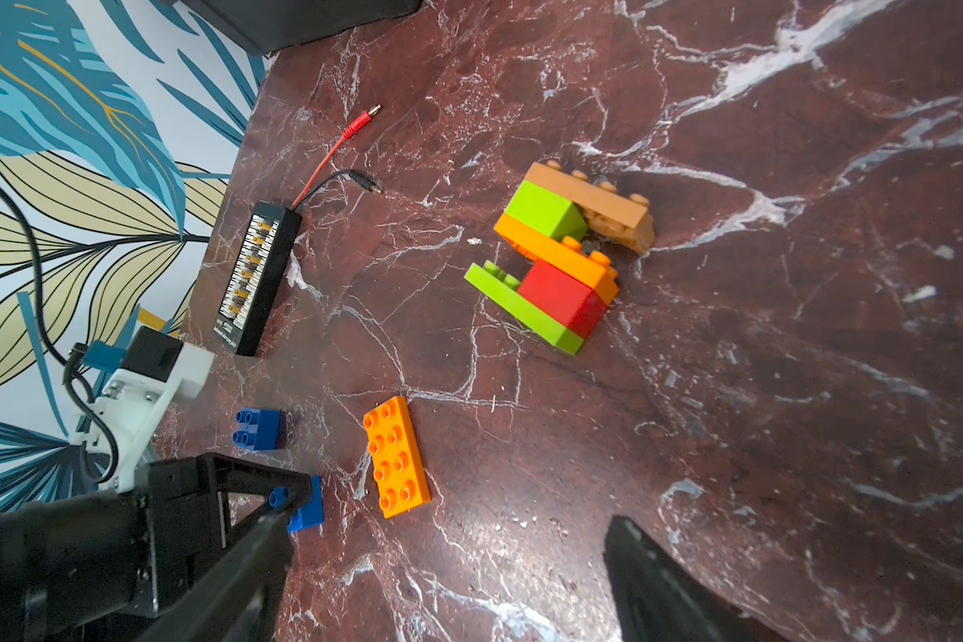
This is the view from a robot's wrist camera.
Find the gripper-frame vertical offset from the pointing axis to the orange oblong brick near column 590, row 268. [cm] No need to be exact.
Shift 3 cm up.

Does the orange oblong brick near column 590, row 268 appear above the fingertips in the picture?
Yes.

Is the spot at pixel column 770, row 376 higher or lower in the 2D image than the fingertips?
The spot at pixel column 770, row 376 is higher in the 2D image.

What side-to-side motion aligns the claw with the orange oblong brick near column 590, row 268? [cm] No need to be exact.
6 cm right, roughly.

